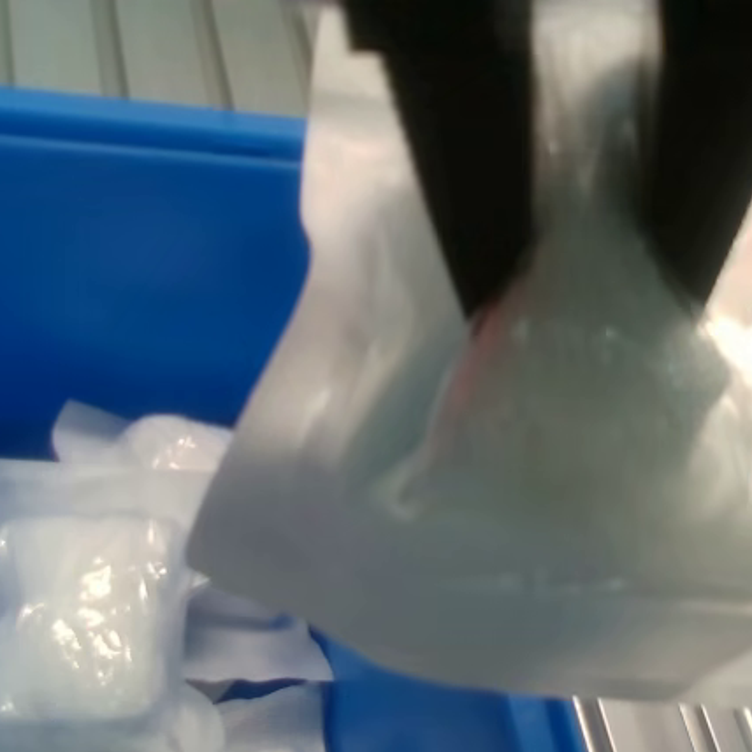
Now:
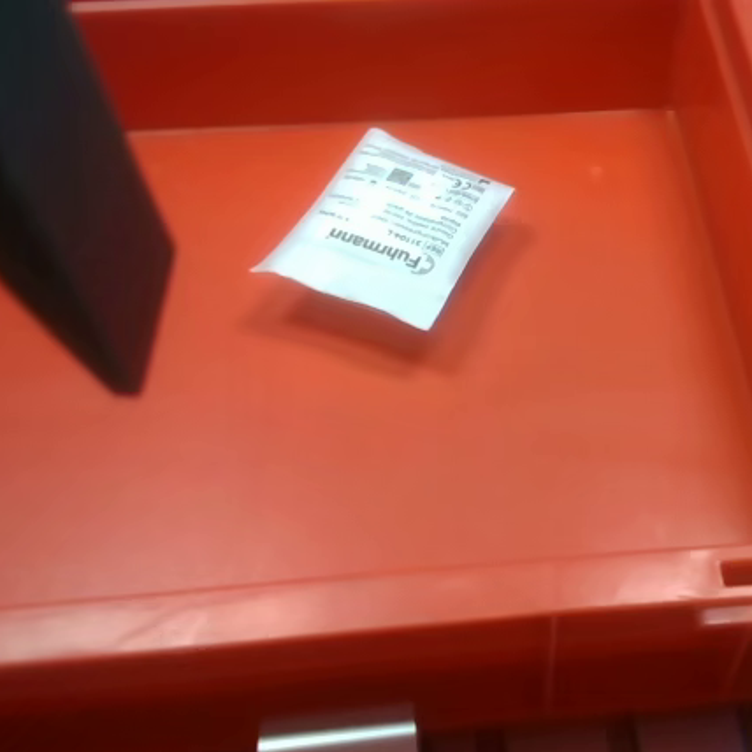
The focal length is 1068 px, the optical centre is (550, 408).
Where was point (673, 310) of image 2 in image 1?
out of view
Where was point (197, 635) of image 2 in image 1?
out of view
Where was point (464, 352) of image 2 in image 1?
out of view
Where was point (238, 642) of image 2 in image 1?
out of view
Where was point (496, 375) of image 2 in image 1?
out of view
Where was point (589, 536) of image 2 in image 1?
out of view
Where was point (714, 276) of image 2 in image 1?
out of view
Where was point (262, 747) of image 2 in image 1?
out of view
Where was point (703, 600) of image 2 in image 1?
out of view
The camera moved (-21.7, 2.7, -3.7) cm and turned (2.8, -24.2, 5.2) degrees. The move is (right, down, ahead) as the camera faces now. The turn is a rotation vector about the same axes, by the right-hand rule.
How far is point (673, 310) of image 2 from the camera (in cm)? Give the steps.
Match in image 1: out of view, so can't triangulate
Depth by eye ~ 42.1 cm
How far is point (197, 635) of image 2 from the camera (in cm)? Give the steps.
Match in image 1: out of view, so can't triangulate
Depth by eye ~ 26.0 cm
